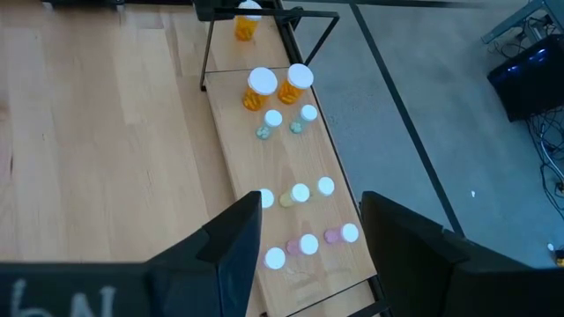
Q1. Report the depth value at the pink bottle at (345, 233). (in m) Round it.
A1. 0.40 meters from the camera.

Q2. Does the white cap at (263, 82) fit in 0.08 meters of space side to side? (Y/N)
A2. Y

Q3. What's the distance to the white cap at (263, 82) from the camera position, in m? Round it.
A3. 0.44 meters.

